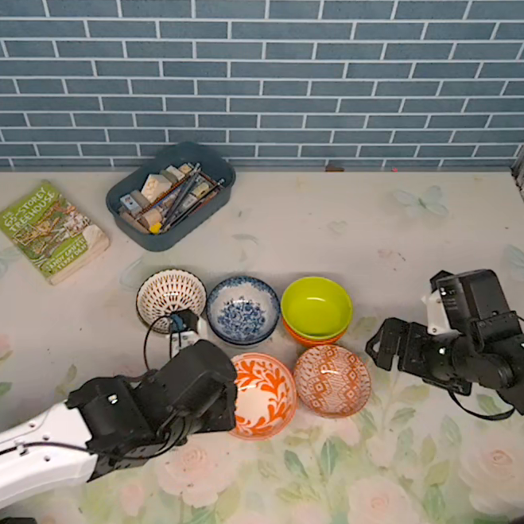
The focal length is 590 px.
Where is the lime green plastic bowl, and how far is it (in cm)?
(316, 308), 98.5 cm
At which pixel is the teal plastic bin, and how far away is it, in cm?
(183, 192), 116.0 cm
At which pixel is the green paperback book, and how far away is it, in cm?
(58, 241), 107.7 cm
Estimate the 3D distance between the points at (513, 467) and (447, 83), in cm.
67.3
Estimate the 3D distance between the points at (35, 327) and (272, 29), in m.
0.659
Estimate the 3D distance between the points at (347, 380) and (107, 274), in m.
0.460
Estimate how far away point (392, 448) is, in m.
0.870
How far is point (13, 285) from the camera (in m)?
1.058
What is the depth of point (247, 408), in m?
0.796
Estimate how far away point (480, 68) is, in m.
1.089
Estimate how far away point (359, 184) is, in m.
1.221
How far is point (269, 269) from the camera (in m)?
1.074
